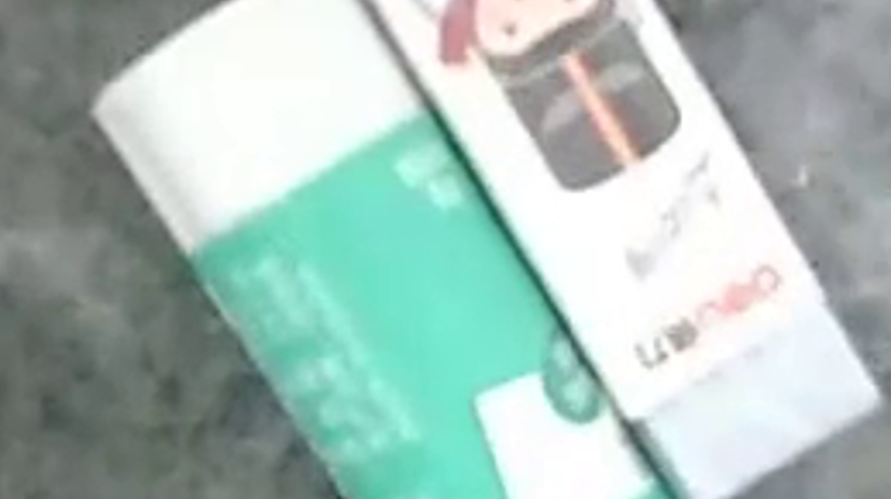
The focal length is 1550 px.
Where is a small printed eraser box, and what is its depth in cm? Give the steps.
Pixel: (548, 80)
Edge pixels: (459, 140), (663, 18)
Span in the image = sqrt((663 - 459)^2 + (140 - 18)^2) = 238 px
Physical span ≈ 1.7 cm
Depth = focal length * physical span / span in the image = 1550 * 1.7 / 238 = 11.1 cm
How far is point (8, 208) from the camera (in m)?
0.12
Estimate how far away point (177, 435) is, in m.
0.12
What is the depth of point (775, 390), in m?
0.11
